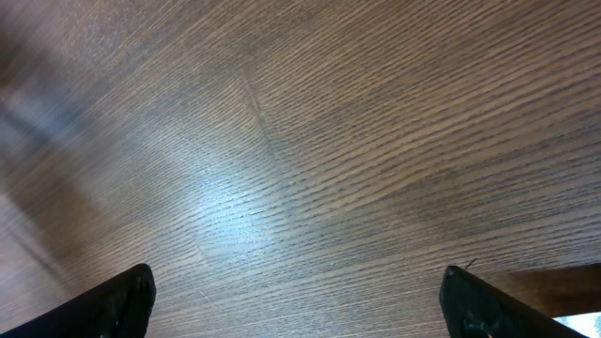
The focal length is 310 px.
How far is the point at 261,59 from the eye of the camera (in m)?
0.176

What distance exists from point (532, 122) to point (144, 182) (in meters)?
0.231

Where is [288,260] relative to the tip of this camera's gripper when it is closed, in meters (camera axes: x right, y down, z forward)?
(-0.005, 0.018, 0.080)

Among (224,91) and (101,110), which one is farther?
(101,110)

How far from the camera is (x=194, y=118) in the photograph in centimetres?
19.8

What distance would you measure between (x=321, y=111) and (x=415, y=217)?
0.072 m

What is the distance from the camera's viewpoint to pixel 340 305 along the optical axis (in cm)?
16.4

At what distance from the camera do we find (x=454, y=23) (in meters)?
0.136

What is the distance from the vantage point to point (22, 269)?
0.293 m

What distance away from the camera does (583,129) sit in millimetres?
120

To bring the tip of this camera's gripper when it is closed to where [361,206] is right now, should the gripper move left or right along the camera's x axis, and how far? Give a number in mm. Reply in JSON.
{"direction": "right", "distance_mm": 33}

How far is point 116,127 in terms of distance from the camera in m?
0.229

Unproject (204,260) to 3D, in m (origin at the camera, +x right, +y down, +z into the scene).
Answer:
(-0.062, 0.061, 0.200)

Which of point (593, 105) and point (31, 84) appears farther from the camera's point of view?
point (31, 84)

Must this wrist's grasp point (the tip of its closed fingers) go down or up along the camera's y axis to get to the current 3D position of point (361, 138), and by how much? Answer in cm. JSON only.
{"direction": "up", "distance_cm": 5.0}

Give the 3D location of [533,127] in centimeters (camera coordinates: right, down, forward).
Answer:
(9.9, -1.7, 12.6)

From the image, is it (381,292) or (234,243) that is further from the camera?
(234,243)

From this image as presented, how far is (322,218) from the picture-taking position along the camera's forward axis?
0.544 ft

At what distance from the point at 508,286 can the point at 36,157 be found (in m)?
0.366

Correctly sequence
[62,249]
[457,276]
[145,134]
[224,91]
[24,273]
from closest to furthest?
[457,276] < [224,91] < [145,134] < [62,249] < [24,273]

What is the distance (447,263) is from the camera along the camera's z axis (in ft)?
0.465

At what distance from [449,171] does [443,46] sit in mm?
57

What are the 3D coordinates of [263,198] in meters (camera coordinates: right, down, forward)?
(-0.020, 0.018, 0.180)

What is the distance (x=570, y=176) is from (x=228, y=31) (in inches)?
7.32

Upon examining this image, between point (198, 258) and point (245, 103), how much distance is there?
0.107m

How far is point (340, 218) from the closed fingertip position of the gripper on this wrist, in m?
0.071

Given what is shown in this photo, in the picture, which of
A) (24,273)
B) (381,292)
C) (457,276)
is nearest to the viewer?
(457,276)
